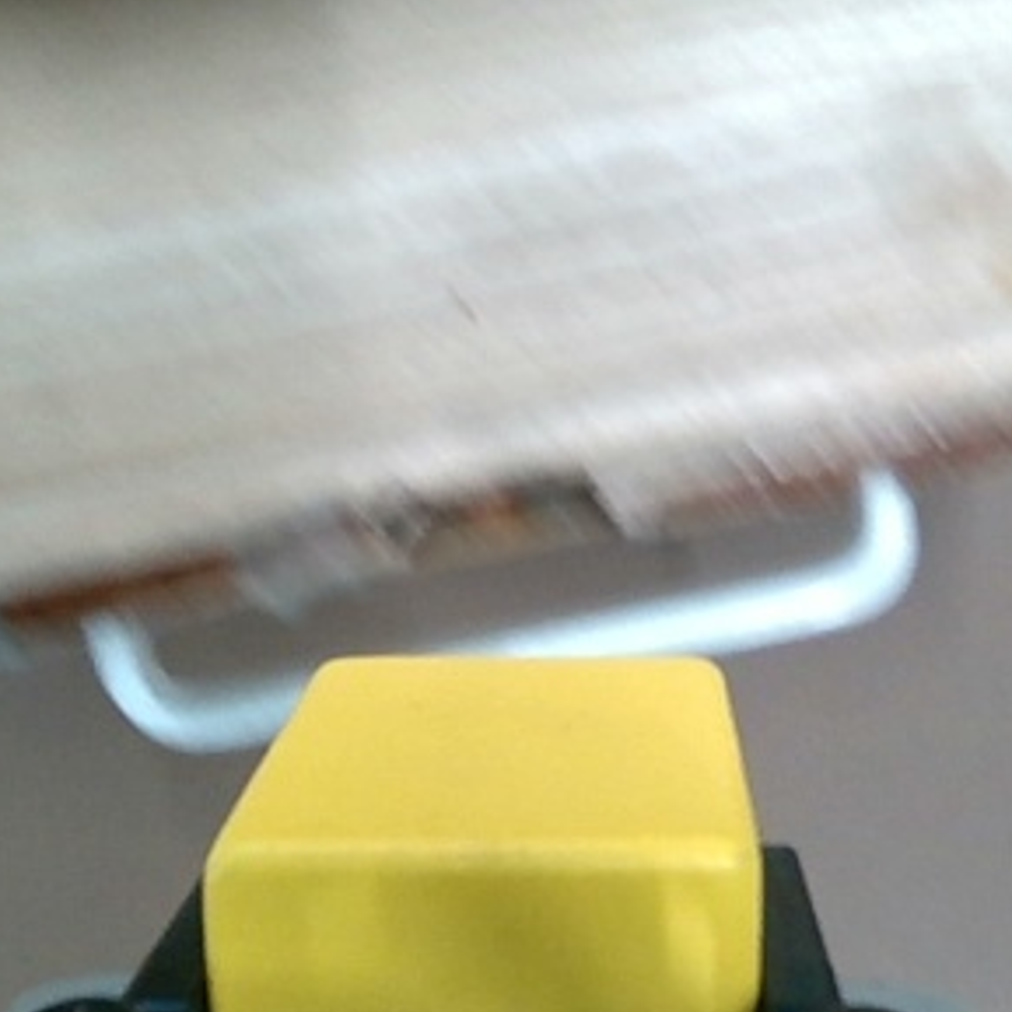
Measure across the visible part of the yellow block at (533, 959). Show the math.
Real size ≈ 4.9 cm
Opposite edges: (208, 959), (758, 959)
Size in pixels = 758 − 208 = 550 px
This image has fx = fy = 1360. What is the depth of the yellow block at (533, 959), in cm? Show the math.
Distance = focal length × real size / size in pixels = 1360 × 4.9 / 550 = 12.1 cm
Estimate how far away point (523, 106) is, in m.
0.297
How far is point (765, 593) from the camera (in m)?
0.278
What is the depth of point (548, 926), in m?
0.120
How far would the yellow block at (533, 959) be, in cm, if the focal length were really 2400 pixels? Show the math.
Distance = focal length × real size / size in pixels = 2400 × 4.9 / 550 = 21.4 cm
